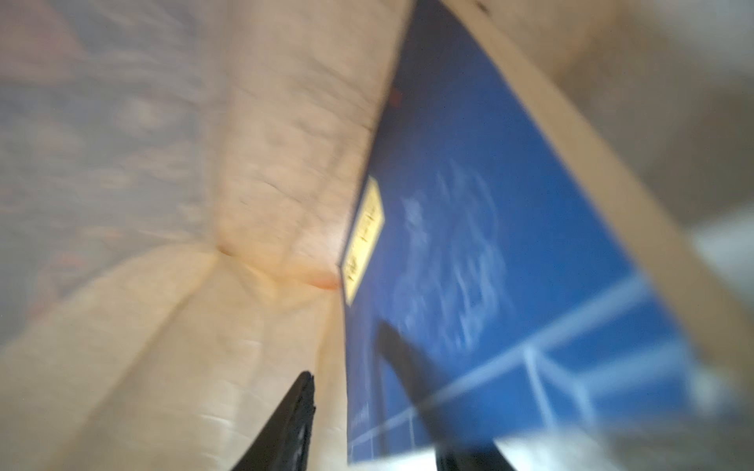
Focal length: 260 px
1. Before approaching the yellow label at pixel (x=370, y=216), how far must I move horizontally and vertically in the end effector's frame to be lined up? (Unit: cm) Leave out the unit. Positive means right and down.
-0.2, -3.2
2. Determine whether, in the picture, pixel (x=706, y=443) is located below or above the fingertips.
below
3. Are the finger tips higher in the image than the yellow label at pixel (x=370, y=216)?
no
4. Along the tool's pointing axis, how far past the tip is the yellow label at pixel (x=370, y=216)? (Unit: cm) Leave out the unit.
6.8
